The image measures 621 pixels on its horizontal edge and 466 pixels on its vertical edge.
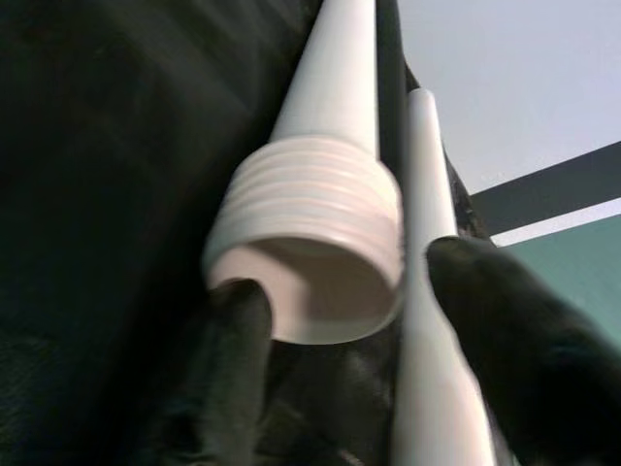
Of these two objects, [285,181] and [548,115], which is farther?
[548,115]

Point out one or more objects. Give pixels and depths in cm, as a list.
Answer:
- loose leg (320, 223): 9.0 cm

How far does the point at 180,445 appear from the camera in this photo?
0.195 feet

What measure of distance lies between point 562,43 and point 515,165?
138 millimetres

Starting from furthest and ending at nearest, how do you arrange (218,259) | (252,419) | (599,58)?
1. (599,58)
2. (218,259)
3. (252,419)

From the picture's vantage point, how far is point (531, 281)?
0.070 metres

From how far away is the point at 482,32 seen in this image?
419 mm

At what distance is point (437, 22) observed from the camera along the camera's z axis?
42.3 cm

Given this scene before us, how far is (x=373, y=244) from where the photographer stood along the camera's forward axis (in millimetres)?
96

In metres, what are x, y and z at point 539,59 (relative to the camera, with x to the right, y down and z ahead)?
(0.246, -0.182, 0.419)

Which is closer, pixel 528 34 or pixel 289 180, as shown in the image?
pixel 289 180

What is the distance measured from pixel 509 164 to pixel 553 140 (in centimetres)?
5.2

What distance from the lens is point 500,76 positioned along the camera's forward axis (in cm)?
43.5

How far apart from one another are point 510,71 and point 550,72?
0.040m

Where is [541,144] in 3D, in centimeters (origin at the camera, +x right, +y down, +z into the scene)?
(27.3, -10.1, 46.2)

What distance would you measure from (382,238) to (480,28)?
41.8cm

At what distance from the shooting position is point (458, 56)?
1.424ft

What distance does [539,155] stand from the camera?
0.469m
